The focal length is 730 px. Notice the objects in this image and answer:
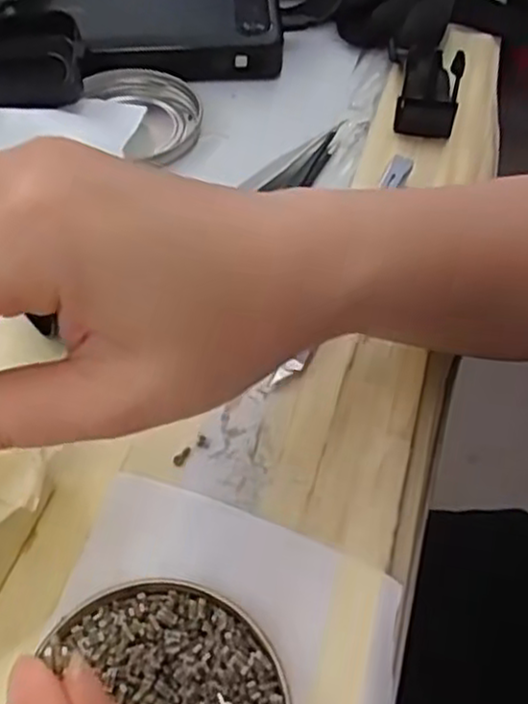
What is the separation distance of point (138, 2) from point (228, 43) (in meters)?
0.067

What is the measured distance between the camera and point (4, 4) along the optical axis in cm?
43.3

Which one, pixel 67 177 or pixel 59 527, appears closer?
pixel 67 177

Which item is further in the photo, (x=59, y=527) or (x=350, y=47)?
(x=350, y=47)

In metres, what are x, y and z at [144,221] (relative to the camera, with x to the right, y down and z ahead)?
(-0.027, -0.029, 0.160)

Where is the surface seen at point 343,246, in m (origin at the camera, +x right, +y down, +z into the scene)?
(0.021, -0.028, 0.193)

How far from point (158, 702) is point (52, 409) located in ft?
0.327

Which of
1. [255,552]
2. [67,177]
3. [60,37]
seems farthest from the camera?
[60,37]

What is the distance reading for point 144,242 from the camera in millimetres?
161

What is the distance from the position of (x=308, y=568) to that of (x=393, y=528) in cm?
3.3

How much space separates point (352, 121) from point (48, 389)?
11.27 inches

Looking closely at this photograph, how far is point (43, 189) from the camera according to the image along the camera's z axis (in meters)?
0.158

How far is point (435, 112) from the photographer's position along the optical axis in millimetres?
377

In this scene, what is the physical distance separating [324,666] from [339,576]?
0.028 meters

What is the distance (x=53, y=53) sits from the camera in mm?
390

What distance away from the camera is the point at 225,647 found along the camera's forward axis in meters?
0.226

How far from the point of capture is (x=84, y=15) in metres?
0.404

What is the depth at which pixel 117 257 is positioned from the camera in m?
0.160

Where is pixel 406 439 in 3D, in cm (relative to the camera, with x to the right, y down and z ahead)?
(5.4, 3.3, 28.4)

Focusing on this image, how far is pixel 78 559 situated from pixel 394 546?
109 mm

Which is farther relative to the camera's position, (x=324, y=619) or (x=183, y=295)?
(x=324, y=619)

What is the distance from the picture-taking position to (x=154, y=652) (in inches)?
8.80

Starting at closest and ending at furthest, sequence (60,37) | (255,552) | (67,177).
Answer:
(67,177), (255,552), (60,37)
